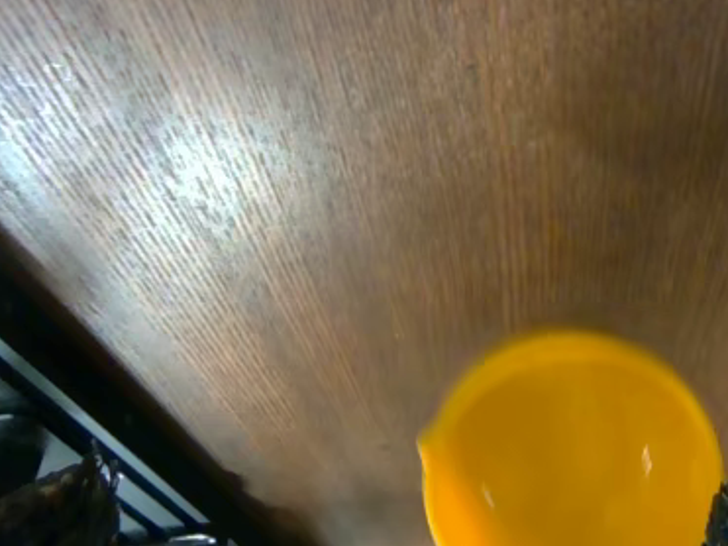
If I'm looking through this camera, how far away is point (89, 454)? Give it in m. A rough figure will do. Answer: Roughly 0.25 m.
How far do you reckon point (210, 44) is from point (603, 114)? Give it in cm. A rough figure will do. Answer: Roughly 10 cm.
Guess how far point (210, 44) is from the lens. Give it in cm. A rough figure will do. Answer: Roughly 15 cm.
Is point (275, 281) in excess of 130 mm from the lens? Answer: Yes.
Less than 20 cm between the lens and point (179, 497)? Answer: No.
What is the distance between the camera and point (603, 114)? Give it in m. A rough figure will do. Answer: Roughly 0.16 m.
